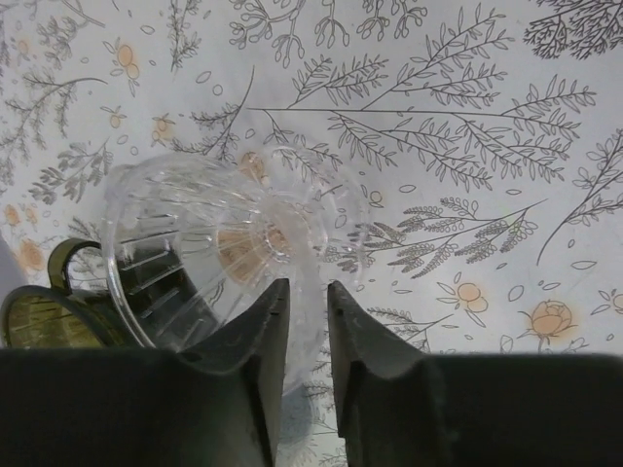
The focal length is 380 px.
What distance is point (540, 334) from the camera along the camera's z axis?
0.18 m

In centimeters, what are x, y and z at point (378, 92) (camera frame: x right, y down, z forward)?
(3.1, -6.8, 17.9)

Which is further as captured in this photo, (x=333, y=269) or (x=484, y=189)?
(x=333, y=269)

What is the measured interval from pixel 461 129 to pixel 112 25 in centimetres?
21.1

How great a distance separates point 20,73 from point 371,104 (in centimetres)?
25.8

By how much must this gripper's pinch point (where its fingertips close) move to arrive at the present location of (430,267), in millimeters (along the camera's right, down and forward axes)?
(63, -4, 46)

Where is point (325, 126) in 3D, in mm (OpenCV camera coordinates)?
(7, -56, 194)

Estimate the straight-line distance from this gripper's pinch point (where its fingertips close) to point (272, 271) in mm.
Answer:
87

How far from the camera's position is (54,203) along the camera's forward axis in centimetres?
30.0

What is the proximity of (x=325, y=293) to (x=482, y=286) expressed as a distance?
0.273 ft

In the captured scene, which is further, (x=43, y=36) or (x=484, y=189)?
(x=43, y=36)

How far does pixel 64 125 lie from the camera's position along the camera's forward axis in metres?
0.27

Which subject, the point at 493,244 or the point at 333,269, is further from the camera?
the point at 333,269

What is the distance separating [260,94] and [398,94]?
0.07 metres

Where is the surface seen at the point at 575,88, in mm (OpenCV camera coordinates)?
(105, -59, 149)

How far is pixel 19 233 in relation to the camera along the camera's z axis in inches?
13.05

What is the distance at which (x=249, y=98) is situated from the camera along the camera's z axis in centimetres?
20.6

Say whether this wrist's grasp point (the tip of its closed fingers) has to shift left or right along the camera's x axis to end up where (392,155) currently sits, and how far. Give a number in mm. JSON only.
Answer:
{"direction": "right", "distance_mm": 41}

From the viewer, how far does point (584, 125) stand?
152 mm

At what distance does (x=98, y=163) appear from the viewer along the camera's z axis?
26.6 centimetres

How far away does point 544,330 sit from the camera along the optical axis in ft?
0.60

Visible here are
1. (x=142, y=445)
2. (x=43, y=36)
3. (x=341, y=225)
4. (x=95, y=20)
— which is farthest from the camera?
(x=43, y=36)

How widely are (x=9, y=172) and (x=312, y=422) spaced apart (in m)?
0.31

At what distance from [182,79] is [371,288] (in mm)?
162

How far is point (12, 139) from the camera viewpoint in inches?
11.64

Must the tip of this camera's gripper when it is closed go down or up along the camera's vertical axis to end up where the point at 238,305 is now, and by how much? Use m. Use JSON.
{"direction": "down", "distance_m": 0.025}

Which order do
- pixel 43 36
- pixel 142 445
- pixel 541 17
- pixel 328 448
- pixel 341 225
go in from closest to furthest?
pixel 142 445
pixel 328 448
pixel 541 17
pixel 341 225
pixel 43 36
